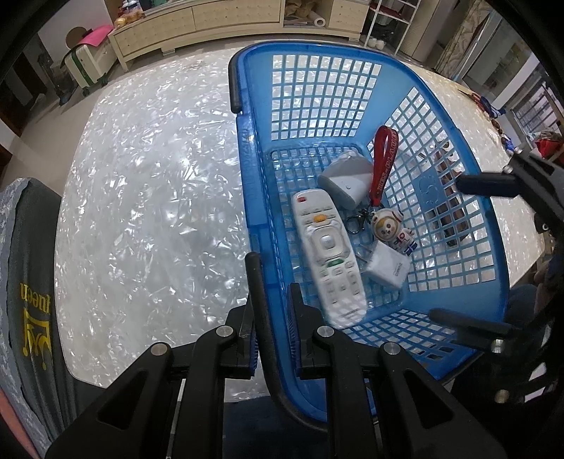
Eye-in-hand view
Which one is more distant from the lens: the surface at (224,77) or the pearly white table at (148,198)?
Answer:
the surface at (224,77)
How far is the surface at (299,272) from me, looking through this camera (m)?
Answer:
~0.222m
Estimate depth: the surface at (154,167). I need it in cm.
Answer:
~24.8cm
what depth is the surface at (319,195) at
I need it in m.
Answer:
~0.216m
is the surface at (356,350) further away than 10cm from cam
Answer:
no
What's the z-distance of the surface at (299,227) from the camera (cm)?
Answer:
~20.9cm
